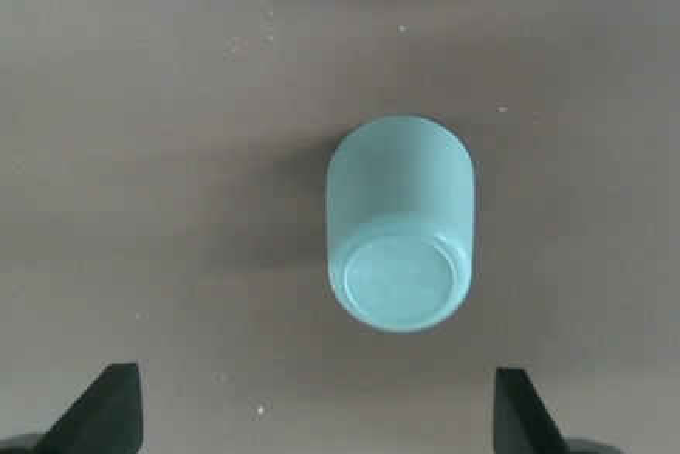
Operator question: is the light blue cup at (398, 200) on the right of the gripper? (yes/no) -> yes
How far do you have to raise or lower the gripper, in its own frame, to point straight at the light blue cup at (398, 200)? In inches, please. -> 1.4 inches up
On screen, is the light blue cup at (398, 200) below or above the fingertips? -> above
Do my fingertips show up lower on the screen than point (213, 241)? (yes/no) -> yes
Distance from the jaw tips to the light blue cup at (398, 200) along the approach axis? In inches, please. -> 3.1 inches
